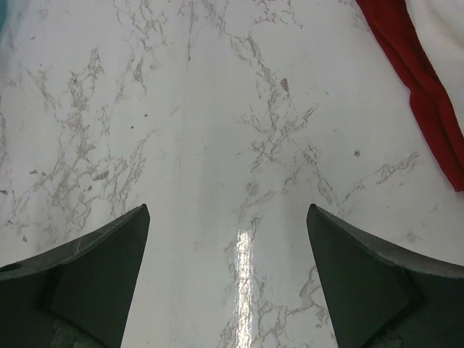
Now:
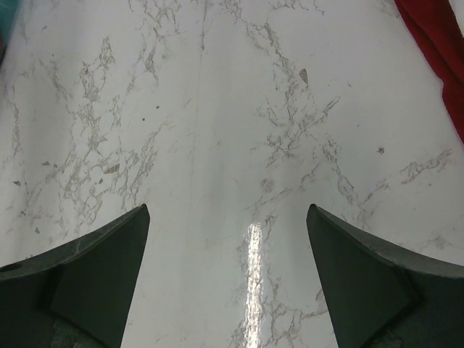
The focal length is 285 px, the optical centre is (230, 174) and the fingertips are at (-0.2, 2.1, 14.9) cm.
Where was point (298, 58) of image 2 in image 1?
[279, 68]
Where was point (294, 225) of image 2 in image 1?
[278, 226]
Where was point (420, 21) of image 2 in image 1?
[387, 35]
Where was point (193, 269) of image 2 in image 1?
[182, 271]
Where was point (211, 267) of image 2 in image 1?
[199, 269]
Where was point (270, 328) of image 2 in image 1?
[257, 325]
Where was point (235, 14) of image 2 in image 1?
[219, 27]
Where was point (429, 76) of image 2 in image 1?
[398, 85]
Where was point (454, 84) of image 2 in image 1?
[420, 92]
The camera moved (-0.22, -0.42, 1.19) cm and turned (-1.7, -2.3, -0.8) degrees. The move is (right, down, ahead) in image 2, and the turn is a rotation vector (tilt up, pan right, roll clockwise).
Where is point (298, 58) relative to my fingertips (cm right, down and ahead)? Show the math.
In image 1: (279, 68)
Lens distortion: small
With the camera's turn undone = (279, 68) rotated by (1.7, 2.3, 0.8) degrees = (293, 58)
Parallax in x = 293 − 298 = -5 px, too small to triangulate
Estimated depth ≈ 26.4 cm
Right of the camera ≈ 6.3 cm
Down from the camera ≈ -10.9 cm
From the fingertips = (right, down, depth) − fingertips = (6.3, -10.9, 26.4) − (-0.2, 2.1, 14.9) = (6.5, -13.0, 11.5) cm
Is that point where the fingertips would close? no
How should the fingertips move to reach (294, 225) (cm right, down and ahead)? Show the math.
In image 1: (278, 226)
Lens distortion: small
With the camera's turn undone = (278, 226) rotated by (1.7, 2.3, 0.8) degrees = (289, 218)
Parallax in y = 218 − 225 = -7 px, too small to triangulate
Estimated depth ≈ 24.2 cm
Right of the camera = (x − centre x) × depth / focal length = (294 − 230) × 24.2 / 285 = 5.4 cm
Down from the camera = (y − centre y) × depth / focal length = (225 − 174) × 24.2 / 285 = 4.3 cm
From the fingertips = (right, down, depth) − fingertips = (5.4, 4.3, 24.2) − (-0.2, 2.1, 14.9) = (5.6, 2.2, 9.3) cm
Is that point where the fingertips would close? no
